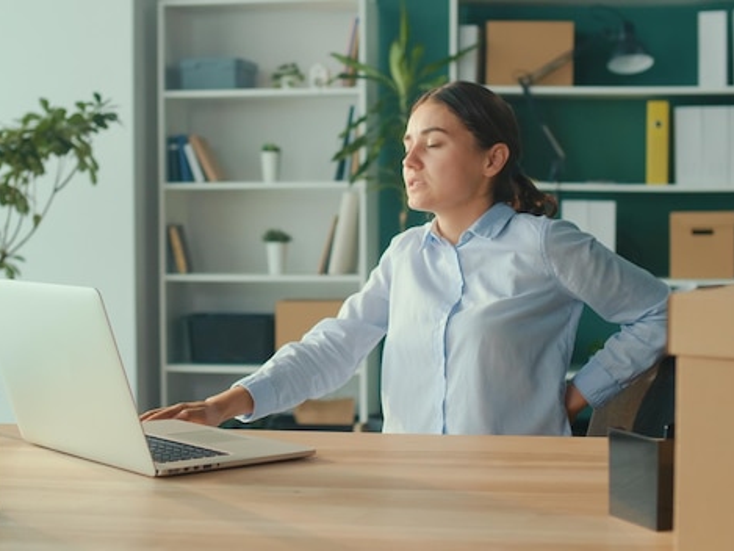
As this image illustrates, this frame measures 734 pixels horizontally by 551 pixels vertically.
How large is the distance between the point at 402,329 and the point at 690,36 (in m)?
3.21

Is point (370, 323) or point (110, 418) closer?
point (110, 418)

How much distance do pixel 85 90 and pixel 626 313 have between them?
315 cm

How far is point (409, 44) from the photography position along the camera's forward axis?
5.31m

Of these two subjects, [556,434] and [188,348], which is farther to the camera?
[188,348]

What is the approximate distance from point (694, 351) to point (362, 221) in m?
3.99

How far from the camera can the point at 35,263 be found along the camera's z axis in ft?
17.1

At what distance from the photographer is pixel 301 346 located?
8.34ft

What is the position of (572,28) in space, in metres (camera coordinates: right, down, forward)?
(0.77, -0.93, 5.12)

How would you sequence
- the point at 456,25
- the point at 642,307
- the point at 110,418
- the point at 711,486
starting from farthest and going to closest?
the point at 456,25
the point at 642,307
the point at 110,418
the point at 711,486

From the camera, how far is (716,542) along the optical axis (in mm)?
1209

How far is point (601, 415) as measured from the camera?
233cm

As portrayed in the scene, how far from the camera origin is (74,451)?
1.91m

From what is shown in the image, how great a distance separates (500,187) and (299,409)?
2.77m

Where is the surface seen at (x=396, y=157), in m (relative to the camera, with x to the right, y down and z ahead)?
(0.12, -0.46, 5.25)

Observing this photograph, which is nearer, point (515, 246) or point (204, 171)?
point (515, 246)

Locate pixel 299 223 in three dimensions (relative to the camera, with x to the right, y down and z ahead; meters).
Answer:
(-0.28, -0.21, 5.53)

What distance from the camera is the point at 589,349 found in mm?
5353

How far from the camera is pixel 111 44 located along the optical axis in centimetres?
516

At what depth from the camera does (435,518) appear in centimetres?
152

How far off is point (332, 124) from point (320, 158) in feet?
0.49

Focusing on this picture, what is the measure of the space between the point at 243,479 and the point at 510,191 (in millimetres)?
1139

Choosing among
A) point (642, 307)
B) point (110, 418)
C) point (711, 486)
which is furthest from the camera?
point (642, 307)
